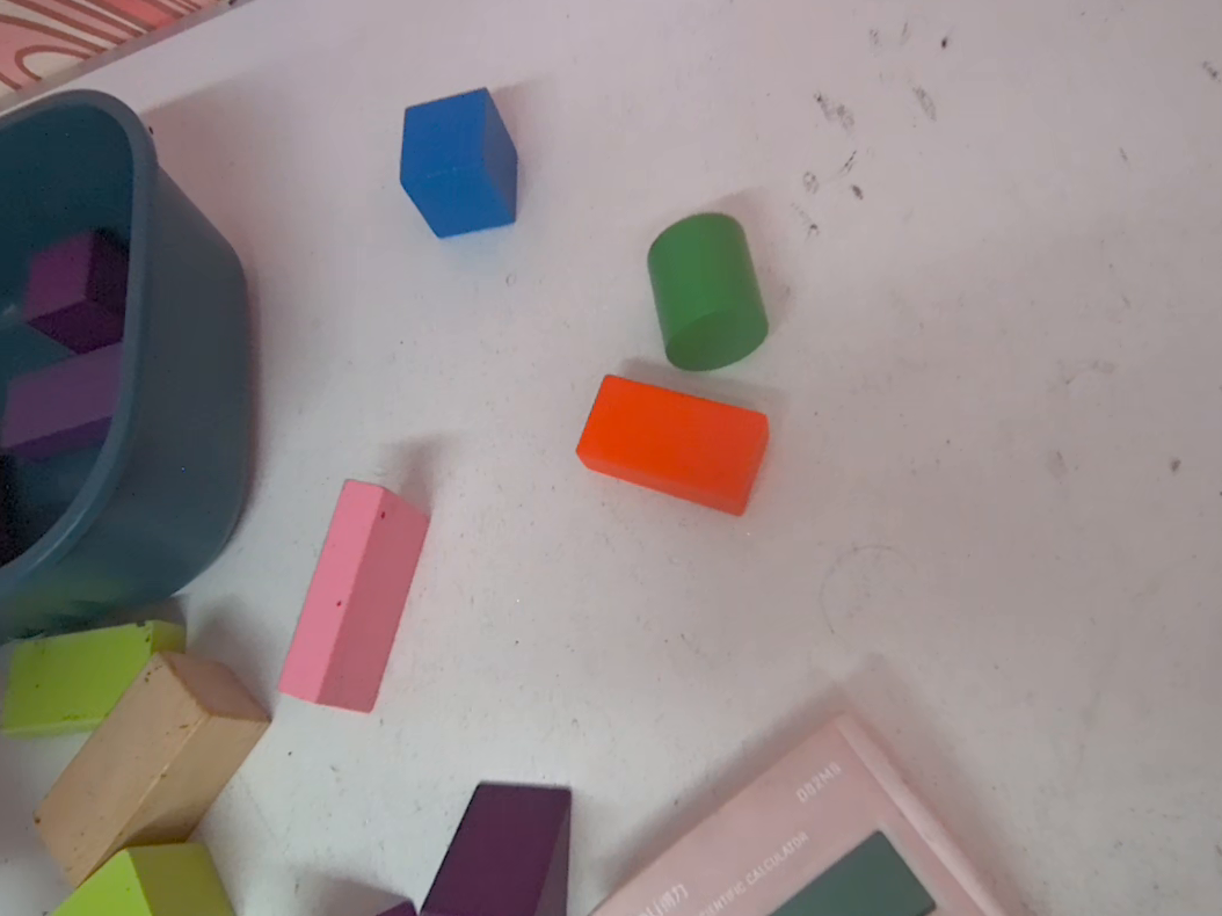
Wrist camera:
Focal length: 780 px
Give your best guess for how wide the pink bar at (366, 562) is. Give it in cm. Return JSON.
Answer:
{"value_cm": 3}
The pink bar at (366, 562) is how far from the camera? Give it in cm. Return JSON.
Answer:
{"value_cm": 23}
